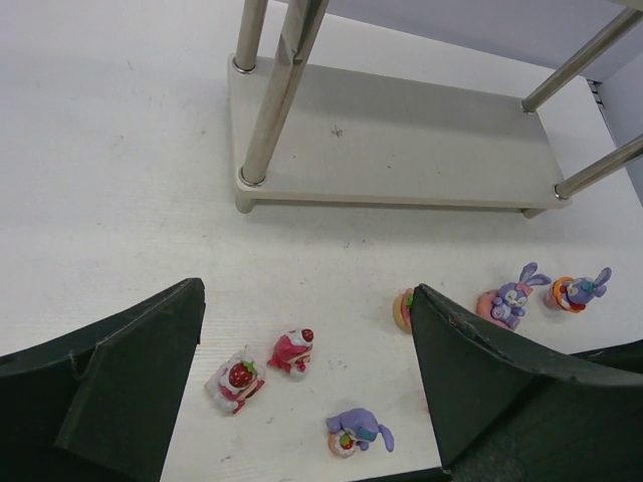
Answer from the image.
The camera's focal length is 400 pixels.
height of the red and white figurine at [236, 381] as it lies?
7.1 cm
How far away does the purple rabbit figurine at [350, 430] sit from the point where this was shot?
38.5 cm
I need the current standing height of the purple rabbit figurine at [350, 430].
6.2 cm
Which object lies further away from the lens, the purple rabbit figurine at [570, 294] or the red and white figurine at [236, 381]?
The purple rabbit figurine
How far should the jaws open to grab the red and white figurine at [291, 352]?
3.5 cm
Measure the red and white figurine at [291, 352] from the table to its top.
6.3 cm
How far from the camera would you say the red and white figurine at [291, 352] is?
38.5 cm
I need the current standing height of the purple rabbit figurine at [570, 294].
10.4 cm
